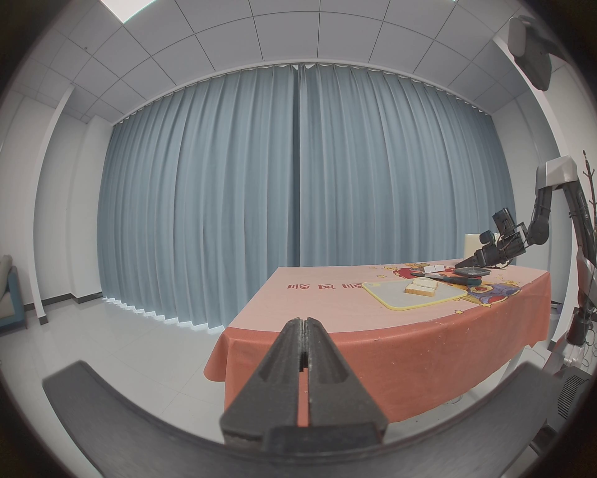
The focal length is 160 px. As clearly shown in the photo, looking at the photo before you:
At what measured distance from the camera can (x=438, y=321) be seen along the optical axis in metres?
0.214

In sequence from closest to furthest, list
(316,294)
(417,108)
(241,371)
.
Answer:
(241,371)
(316,294)
(417,108)

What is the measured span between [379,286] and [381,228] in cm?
71.4

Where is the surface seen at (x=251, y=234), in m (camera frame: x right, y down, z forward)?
(-0.322, -0.019, 1.103)

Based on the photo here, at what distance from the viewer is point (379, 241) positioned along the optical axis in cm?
105.0

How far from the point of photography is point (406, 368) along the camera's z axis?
18.5cm

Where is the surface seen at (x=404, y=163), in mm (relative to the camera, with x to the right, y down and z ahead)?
(805, -555, 1013)

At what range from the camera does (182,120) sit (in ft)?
3.548

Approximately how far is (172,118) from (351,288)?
1.966 meters

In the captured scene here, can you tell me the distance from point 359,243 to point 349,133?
0.786 metres

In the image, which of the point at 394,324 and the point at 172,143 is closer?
the point at 394,324

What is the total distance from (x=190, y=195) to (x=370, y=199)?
53.03 inches

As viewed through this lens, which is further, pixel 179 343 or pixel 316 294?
pixel 179 343

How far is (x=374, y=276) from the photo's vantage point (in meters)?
0.563

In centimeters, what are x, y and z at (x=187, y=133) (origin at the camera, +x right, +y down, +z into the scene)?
(-96.1, -90.8, 108.4)

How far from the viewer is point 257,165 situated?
3.559 ft

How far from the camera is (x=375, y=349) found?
0.633 ft

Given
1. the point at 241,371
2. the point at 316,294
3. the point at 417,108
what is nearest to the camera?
the point at 241,371

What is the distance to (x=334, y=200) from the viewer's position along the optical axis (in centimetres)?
106.8

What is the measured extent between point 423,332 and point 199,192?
4.616 ft

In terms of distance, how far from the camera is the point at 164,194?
1116mm

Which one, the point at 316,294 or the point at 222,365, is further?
the point at 316,294

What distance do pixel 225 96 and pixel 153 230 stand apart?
4.433ft
